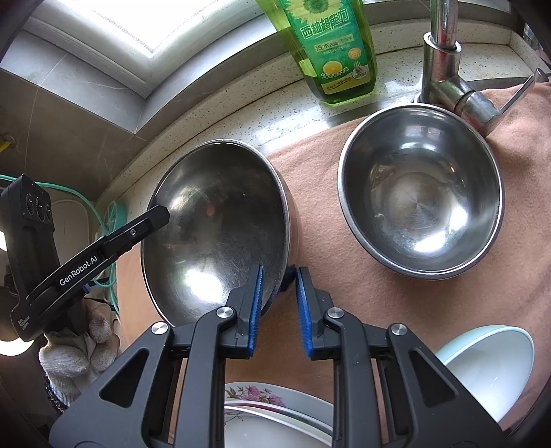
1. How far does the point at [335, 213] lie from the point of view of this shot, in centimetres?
roughly 17.2 cm
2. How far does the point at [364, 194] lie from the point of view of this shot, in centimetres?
roughly 13.0 cm
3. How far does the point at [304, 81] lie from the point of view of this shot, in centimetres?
roughly 26.3 cm
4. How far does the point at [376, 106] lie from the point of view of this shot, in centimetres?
roughly 20.6 cm
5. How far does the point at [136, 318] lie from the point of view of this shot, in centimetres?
roughly 27.5 cm
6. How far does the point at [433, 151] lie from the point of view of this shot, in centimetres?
roughly 11.3 cm
